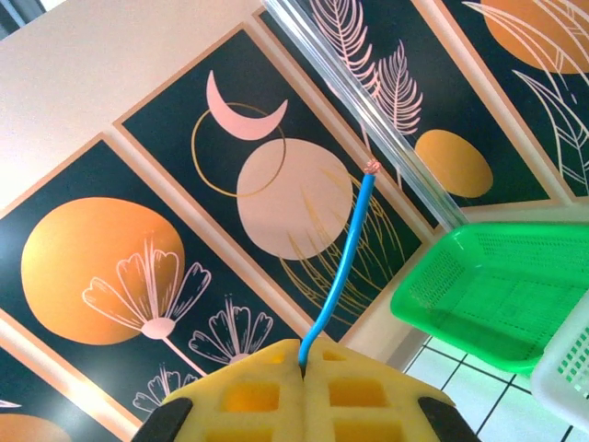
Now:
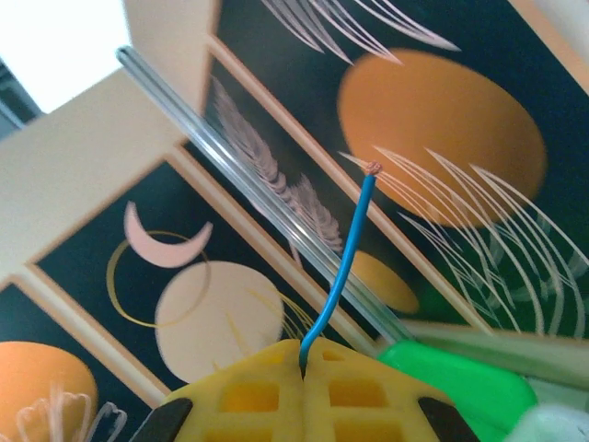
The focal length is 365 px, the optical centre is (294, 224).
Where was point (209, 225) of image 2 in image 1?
[285, 101]
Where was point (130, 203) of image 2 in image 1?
[211, 72]
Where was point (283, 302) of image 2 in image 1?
[353, 184]
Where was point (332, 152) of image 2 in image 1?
[451, 2]
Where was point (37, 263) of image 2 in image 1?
[123, 123]
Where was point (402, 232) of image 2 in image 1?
[506, 94]
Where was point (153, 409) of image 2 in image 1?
[235, 272]
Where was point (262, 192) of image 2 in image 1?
[339, 71]
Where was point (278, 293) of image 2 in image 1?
[348, 174]
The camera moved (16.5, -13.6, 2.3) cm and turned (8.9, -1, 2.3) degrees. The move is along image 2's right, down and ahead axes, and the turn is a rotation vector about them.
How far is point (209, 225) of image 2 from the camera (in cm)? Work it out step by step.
Match in image 1: (285, 101)
Lens distortion: small
With the camera's turn undone = (285, 101) rotated by (-8.9, 1, -2.3) degrees = (288, 162)
Shift in x = 288 - 209 = 79 px
Pixels from centre = 288 - 294 = -6 px
Depth = (focal length × move right - pixels from centre × move ahead) / shift = (365 × 16.5 - (-6) × 2.3) / 79 = (6022.5 - (-13.8)) / 79 = 6036.3 / 79 = 76.4 cm
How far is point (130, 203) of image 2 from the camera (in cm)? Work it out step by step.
Match in image 1: (211, 72)
Lens distortion: small
With the camera's turn undone = (211, 72) rotated by (-8.9, 1, -2.3) degrees = (217, 138)
Shift in x = 217 - 130 = 87 px
Pixels from centre = 217 - 294 = -77 px
Depth = (focal length × move right - pixels from centre × move ahead) / shift = (365 × 16.5 - (-77) × 2.3) / 87 = (6022.5 - (-177.1)) / 87 = 6199.6 / 87 = 71.3 cm
